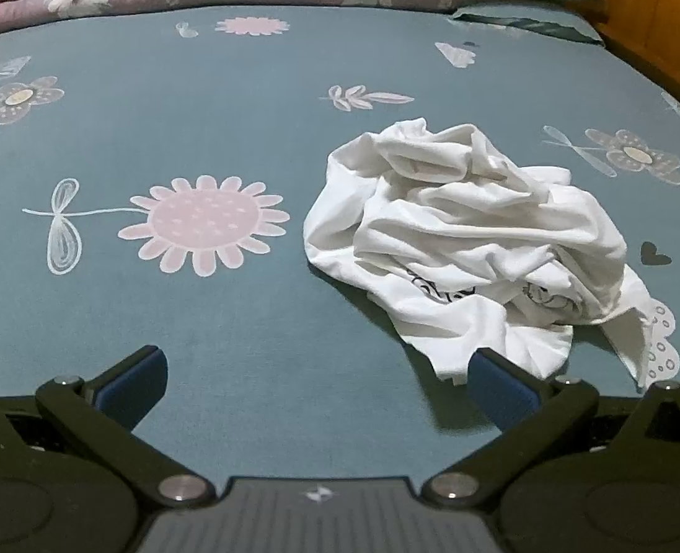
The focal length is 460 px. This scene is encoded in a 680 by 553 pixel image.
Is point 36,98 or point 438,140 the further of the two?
point 36,98

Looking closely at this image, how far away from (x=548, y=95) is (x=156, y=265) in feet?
2.18

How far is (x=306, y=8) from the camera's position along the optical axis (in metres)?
0.96

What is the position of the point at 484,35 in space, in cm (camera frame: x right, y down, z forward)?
(33.6, -53.4, 90.7)

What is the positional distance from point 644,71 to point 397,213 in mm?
996

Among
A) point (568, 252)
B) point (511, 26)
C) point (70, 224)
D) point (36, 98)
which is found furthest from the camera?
point (511, 26)

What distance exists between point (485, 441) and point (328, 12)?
0.97 meters

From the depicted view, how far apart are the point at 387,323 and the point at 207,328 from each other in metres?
0.13

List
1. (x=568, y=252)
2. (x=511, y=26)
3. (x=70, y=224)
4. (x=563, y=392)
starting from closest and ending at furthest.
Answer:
(x=563, y=392), (x=568, y=252), (x=70, y=224), (x=511, y=26)

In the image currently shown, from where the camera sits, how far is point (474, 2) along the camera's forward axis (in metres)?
1.02

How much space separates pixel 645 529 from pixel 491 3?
127.4 cm

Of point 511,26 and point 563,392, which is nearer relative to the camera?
point 563,392

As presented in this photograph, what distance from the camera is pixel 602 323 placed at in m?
0.32

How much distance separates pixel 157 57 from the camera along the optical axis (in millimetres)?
692

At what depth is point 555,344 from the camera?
30.0cm

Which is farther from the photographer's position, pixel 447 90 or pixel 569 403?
pixel 447 90

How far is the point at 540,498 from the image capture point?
5.6 cm

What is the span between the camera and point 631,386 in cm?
30.2

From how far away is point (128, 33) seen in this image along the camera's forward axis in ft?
2.63

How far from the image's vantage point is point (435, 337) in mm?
303

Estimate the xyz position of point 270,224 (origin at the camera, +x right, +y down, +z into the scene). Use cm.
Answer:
(-6.1, -4.5, 39.9)

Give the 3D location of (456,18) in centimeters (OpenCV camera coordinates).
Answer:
(30.2, -63.4, 99.7)
